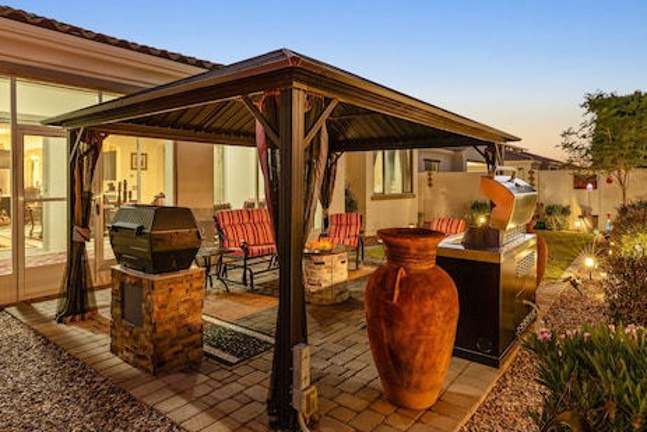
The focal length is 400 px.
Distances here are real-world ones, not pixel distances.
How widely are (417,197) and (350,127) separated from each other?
340 inches

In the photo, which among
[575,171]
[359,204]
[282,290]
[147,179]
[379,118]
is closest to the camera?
[282,290]

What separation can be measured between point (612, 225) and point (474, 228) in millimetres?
7854

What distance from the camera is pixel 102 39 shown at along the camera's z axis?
581cm

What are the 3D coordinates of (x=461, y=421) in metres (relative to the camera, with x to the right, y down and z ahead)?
(0.97, 1.43, 2.91)

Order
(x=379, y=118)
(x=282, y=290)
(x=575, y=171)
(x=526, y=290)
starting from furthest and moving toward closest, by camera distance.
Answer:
(x=575, y=171)
(x=379, y=118)
(x=526, y=290)
(x=282, y=290)

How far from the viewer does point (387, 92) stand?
3.40 meters

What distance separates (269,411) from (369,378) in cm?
103

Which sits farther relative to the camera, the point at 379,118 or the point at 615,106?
the point at 615,106

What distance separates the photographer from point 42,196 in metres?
6.06

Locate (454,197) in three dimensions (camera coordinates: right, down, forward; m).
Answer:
(5.00, -0.73, 15.08)

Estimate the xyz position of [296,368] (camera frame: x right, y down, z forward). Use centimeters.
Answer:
(-18, 102, 277)

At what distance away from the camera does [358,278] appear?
716 centimetres

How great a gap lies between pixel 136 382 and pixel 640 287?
4.57 meters

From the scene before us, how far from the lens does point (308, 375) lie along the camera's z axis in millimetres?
2823

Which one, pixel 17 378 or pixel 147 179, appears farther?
pixel 147 179

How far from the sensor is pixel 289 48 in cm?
276

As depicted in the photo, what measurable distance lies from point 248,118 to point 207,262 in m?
2.64

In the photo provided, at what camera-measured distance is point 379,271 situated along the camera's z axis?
3.04 meters

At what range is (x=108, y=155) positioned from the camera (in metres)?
7.71

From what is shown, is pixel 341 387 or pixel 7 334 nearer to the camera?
pixel 341 387

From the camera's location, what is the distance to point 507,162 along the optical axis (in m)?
19.9

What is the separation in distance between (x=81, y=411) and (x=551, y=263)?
8765 mm
